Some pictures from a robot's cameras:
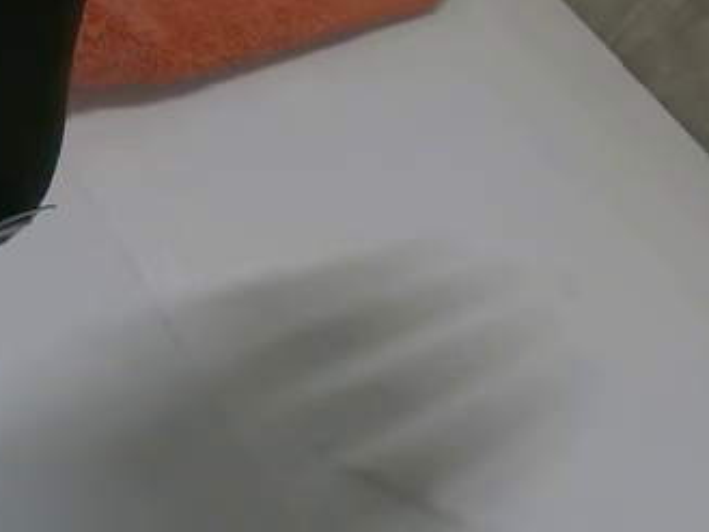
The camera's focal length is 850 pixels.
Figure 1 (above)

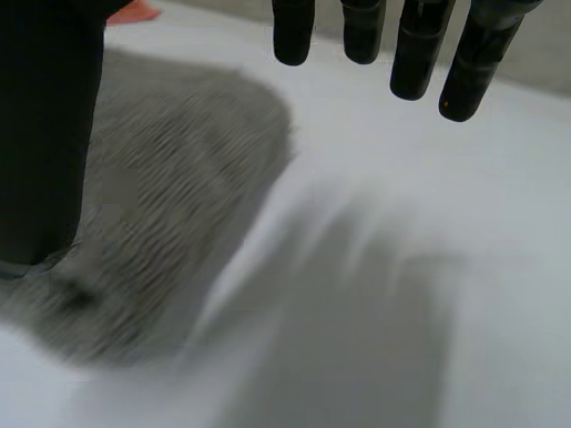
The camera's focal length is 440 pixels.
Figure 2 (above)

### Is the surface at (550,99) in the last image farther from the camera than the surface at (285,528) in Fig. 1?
yes

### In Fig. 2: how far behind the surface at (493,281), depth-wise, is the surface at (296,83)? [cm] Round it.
23

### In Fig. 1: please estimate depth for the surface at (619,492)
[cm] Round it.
31

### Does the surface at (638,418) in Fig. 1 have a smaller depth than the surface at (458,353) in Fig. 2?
no

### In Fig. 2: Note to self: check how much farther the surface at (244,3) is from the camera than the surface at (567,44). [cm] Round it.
18

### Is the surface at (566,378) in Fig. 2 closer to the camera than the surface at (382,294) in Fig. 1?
yes

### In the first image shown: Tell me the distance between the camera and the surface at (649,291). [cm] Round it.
43

